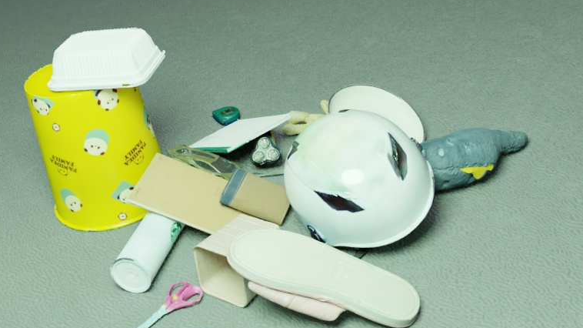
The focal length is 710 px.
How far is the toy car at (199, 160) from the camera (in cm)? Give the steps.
Opposite edges: (171, 148), (234, 172)
True span ~ 12.5 cm
Span in pixels = sqrt((234 - 171)**2 + (172 - 148)**2) = 67 px
Depth = focal length * true span / span in pixels = 710 * 12.5 / 67 = 132.5 cm
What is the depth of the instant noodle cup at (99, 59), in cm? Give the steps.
Opposite edges: (51, 63), (165, 55)
True span ~ 18.7 cm
Span in pixels = sqrt((165 - 51)**2 + (63 - 55)**2) = 114 px
Depth = focal length * true span / span in pixels = 710 * 18.7 / 114 = 116.5 cm
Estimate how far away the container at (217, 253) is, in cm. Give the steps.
Opposite edges: (245, 214), (215, 297)
True span ~ 13.3 cm
Span in pixels = sqrt((245 - 215)**2 + (297 - 214)**2) = 88 px
Depth = focal length * true span / span in pixels = 710 * 13.3 / 88 = 107.3 cm
